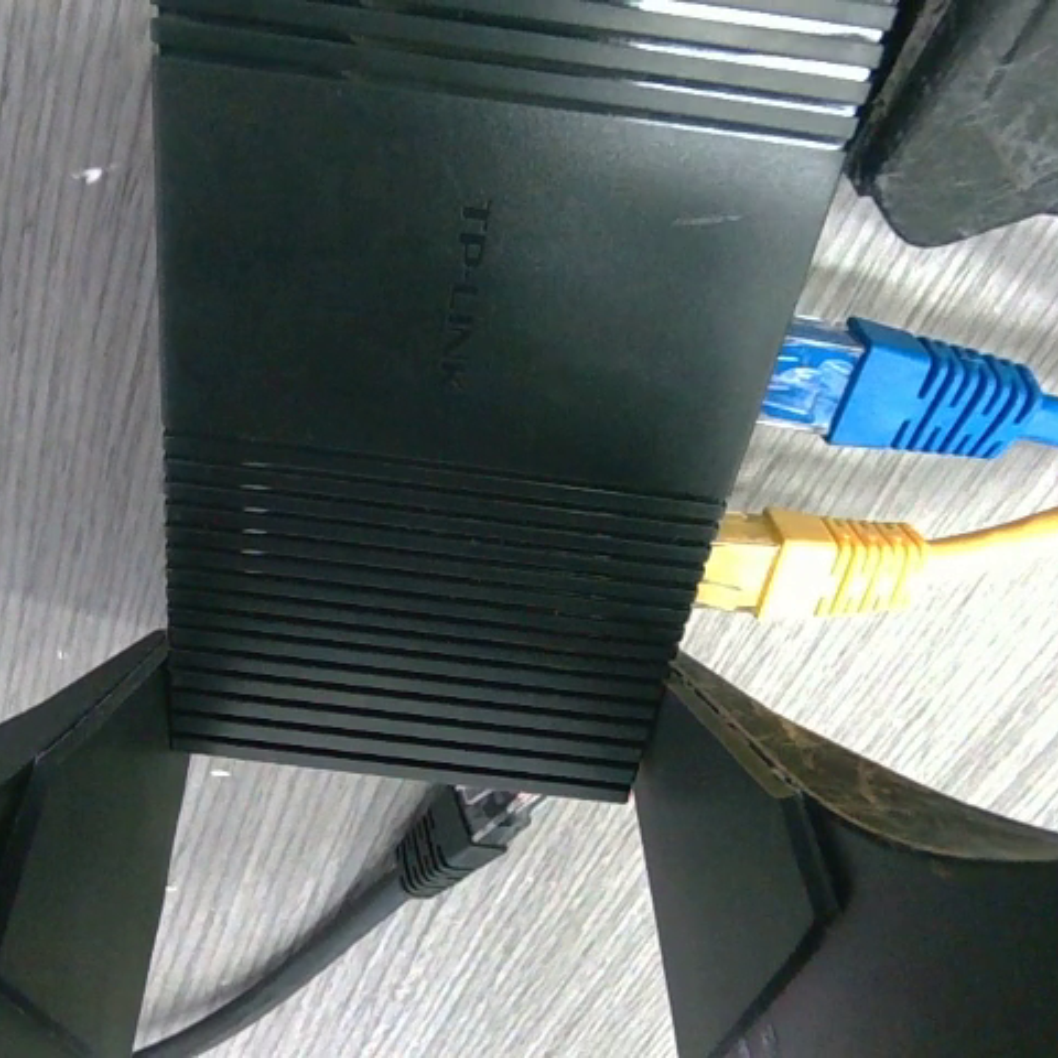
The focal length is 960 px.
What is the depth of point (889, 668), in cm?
16.9
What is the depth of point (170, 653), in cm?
12.3
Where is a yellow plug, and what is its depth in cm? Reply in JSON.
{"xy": [794, 563], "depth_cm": 12.4}
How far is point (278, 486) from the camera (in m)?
0.109
